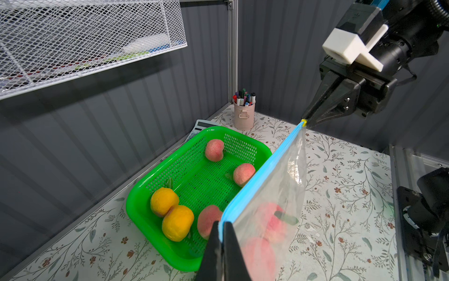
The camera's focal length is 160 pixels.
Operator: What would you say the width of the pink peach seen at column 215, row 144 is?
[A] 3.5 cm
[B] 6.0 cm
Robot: B
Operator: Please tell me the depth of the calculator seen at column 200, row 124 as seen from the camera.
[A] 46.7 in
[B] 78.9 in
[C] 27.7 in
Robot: C
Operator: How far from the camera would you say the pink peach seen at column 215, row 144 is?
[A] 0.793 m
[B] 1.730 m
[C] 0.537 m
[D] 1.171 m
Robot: C
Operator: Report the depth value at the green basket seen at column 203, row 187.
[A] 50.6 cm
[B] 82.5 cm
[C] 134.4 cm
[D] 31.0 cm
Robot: A
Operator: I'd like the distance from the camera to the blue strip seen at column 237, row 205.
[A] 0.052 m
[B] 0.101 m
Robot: B
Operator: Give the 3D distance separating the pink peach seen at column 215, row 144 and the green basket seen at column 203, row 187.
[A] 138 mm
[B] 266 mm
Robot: A
